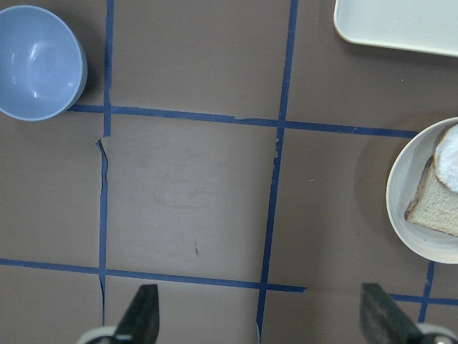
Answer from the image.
1. Would pushing the fried egg at <446, 154> toward the gripper mean moving it rightward in the camera's view?
no
2. Turn this photo upside down. Is the gripper then to the right or left of the fried egg at <446, 154>?
right
